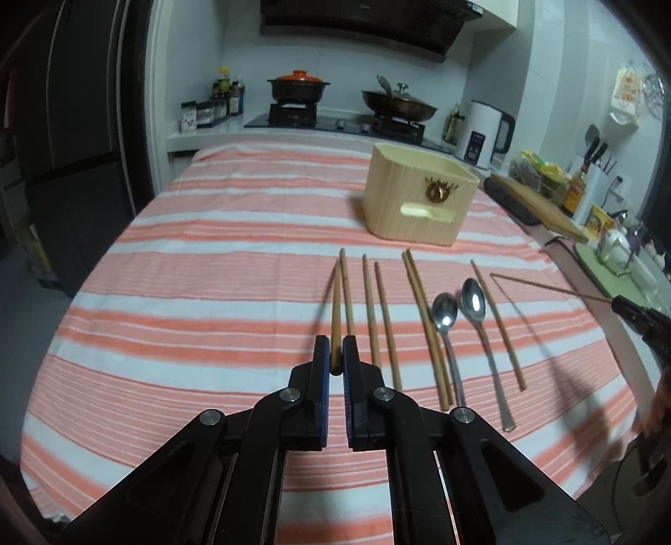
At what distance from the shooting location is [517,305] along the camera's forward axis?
1.043 ft

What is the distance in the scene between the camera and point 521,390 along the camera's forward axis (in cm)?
21.2

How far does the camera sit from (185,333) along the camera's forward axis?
0.222m

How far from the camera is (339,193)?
0.496 metres

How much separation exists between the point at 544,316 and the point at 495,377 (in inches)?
7.28

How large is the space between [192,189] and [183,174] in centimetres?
12.5

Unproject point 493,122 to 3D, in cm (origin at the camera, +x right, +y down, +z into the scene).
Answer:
(55.0, -53.0, 63.9)

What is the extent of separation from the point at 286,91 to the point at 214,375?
0.970m

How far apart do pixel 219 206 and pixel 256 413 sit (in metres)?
0.412

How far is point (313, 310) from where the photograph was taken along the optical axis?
10.60 inches

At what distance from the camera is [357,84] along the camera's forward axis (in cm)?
101.4

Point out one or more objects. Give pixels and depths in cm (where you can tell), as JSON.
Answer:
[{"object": "striped cloth", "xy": [189, 301], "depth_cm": 25.1}, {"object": "dark fridge", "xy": [76, 125]}, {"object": "cream utensil box", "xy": [420, 201], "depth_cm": 35.1}, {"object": "wooden chopstick", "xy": [336, 305]}]

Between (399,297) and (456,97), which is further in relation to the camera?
(456,97)

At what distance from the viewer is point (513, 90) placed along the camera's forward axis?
65.5cm

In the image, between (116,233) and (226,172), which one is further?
(116,233)

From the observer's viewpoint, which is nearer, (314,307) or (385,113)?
(314,307)

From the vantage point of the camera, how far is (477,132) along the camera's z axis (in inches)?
26.79

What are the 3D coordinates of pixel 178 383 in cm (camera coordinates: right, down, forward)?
(-13.5, 9.2, 18.2)
